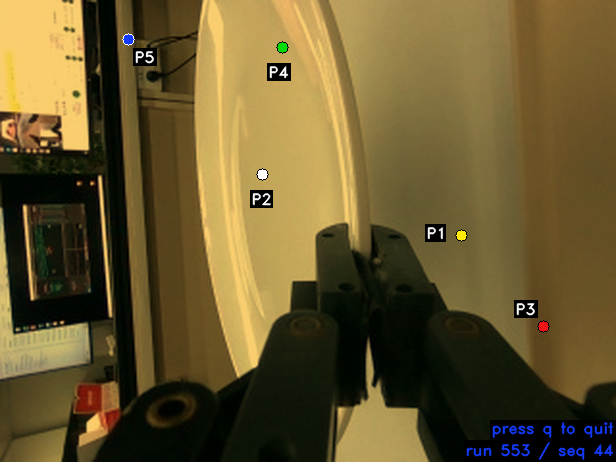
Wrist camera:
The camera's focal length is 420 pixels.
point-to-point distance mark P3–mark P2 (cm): 15.0
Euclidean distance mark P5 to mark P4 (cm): 126.0
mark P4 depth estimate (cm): 18.1
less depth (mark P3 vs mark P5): mark P3
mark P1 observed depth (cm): 22.1
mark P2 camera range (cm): 21.8
